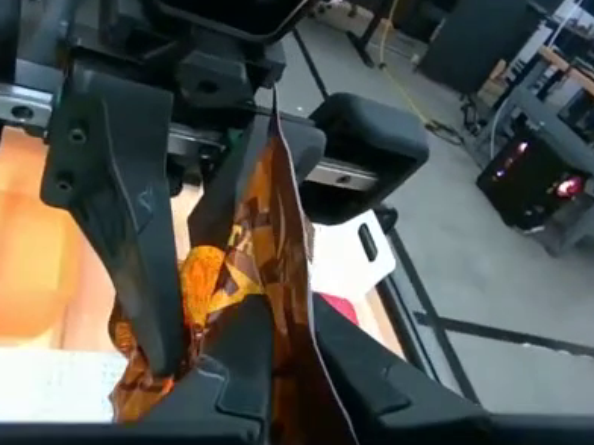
[request] Could you check which is nearer to the camera, the spot at (396,291) or the spot at (396,183)?
[reply] spot at (396,183)
[request] Which is the more faraway one, the spot at (590,55) or the spot at (112,185)?
[reply] spot at (590,55)
[request] Please compute the straight-line distance between the spot at (396,291) and the spot at (481,229). Measure in centimeters.
[reply] 261.5
